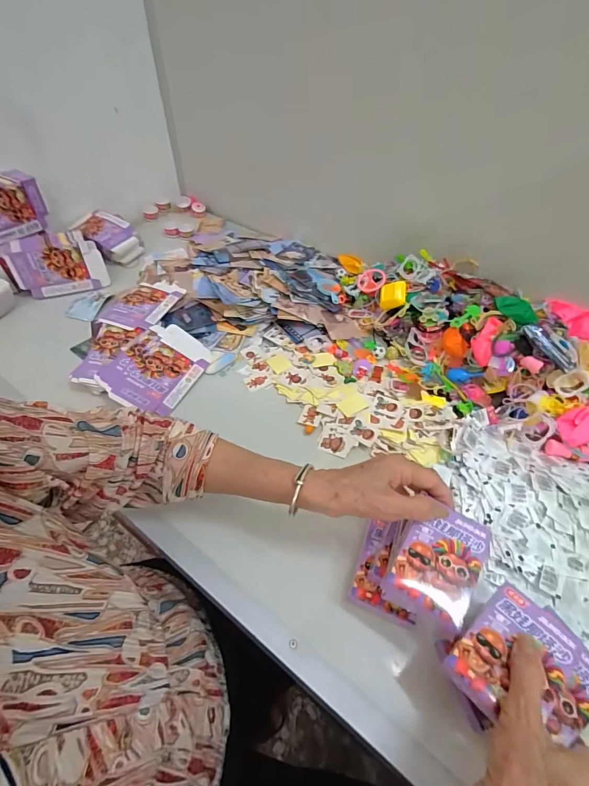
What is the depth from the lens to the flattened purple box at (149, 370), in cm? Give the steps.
Edge pixels: (96, 335), (186, 394)
Actual size across the line of sight ≈ 16.4 cm
Size in the image = sqrt((186 - 96)^2 + (394 - 335)^2) = 108 px
Focal length ≈ 370 px
Distance from the camera = focal length * actual size / size in the image = 370 * 16.4 / 108 = 56.2 cm
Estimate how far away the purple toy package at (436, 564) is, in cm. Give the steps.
Edge pixels: (456, 511), (416, 614)
Actual size across the line of sight ≈ 9.7 cm
Size in the image = sqrt((456 - 416)^2 + (614 - 511)^2) = 110 px
Distance from the camera = focal length * actual size / size in the image = 370 * 9.7 / 110 = 32.6 cm
